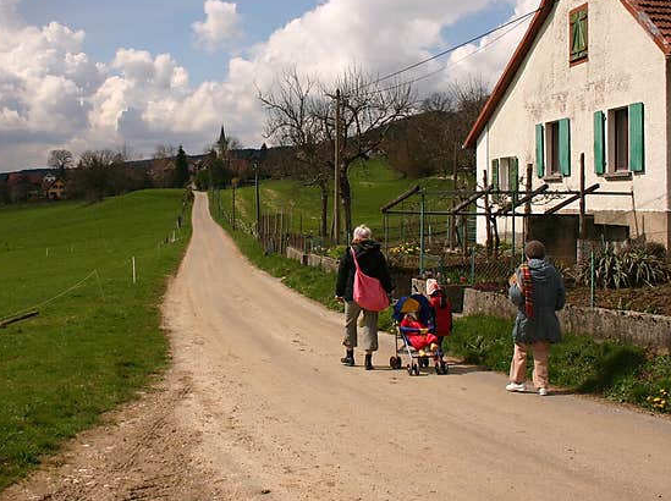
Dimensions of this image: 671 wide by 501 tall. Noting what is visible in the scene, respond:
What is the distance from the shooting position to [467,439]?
7533mm

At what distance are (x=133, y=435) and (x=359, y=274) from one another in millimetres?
4341

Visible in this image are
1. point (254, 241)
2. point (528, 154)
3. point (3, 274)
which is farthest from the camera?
point (254, 241)

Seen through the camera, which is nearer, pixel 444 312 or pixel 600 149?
pixel 444 312

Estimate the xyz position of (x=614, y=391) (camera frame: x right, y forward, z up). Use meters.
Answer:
(3.08, 9.46, -1.56)

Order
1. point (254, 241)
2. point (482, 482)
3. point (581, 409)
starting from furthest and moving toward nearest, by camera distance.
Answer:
point (254, 241) → point (581, 409) → point (482, 482)

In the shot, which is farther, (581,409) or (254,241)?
(254,241)

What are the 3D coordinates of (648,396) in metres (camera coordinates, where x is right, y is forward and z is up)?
(3.31, 9.07, -1.54)

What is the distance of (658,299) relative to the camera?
43.1 feet

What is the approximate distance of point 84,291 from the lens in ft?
87.7

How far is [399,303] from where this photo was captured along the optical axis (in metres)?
11.0

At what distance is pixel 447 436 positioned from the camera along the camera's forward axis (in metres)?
7.63

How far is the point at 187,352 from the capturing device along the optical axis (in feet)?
44.8

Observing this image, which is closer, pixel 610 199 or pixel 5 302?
pixel 610 199

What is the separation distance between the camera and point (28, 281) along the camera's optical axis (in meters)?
35.3

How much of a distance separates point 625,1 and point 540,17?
15.9 feet

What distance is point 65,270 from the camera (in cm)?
4044

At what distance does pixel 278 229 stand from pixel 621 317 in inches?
1449

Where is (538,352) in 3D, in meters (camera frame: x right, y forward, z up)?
(2.32, 9.71, -1.17)

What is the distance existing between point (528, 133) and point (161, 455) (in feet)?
64.3

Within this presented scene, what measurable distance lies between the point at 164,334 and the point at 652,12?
503 inches

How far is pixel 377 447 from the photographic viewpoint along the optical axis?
725 centimetres

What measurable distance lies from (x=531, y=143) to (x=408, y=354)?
15.0 m
